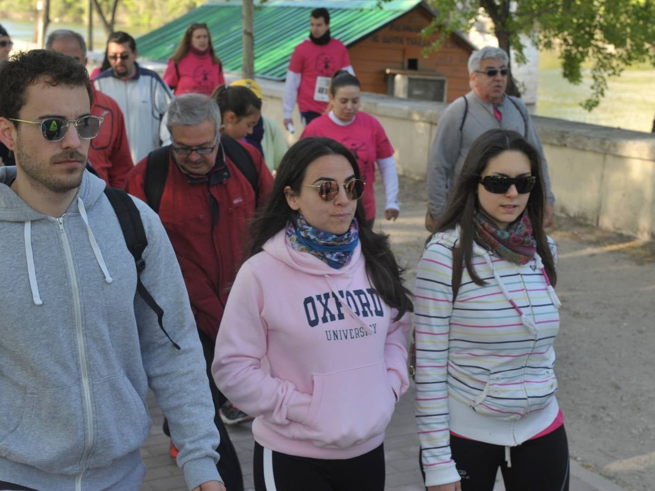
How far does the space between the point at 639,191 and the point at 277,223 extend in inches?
301

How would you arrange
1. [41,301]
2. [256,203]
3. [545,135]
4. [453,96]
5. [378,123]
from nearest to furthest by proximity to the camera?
[41,301] < [256,203] < [378,123] < [545,135] < [453,96]

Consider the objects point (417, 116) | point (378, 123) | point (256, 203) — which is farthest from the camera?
point (417, 116)

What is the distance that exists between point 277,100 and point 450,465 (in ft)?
49.9

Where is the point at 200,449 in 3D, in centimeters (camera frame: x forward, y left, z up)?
(274, 37, -59)

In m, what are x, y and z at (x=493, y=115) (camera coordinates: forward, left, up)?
(6.30, -1.12, 0.87)

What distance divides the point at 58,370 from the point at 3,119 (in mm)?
707

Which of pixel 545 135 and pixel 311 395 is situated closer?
pixel 311 395

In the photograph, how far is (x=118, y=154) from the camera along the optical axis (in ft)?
20.6

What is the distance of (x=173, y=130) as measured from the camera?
4368 millimetres

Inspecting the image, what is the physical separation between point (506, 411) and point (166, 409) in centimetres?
117

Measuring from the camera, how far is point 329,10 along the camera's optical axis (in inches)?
989

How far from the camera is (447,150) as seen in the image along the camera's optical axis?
6331 millimetres

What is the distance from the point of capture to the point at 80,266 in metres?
2.55

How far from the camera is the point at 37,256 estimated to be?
8.28 ft

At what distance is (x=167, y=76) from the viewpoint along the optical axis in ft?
34.6

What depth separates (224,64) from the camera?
24.2 meters

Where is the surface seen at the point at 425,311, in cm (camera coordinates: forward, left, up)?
(327, -34, -23)

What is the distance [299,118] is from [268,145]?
10.1m

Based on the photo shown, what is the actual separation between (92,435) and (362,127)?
4507 mm

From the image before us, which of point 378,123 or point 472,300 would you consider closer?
point 472,300

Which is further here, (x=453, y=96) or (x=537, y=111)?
(x=537, y=111)

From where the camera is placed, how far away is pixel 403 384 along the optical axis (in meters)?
3.30
